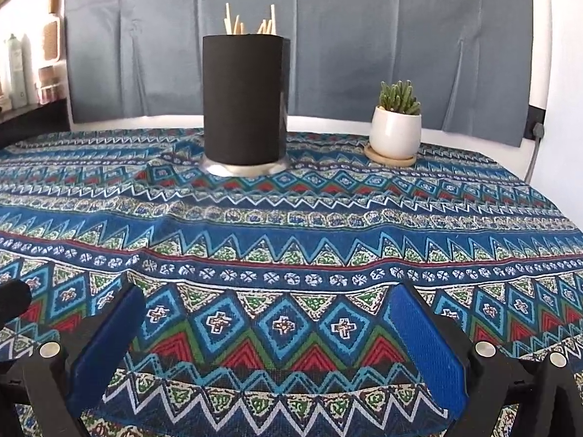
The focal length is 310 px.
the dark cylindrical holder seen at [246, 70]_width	9.9 centimetres.
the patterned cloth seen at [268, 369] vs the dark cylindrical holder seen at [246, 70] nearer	The patterned cloth.
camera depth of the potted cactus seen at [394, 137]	39.8 centimetres.
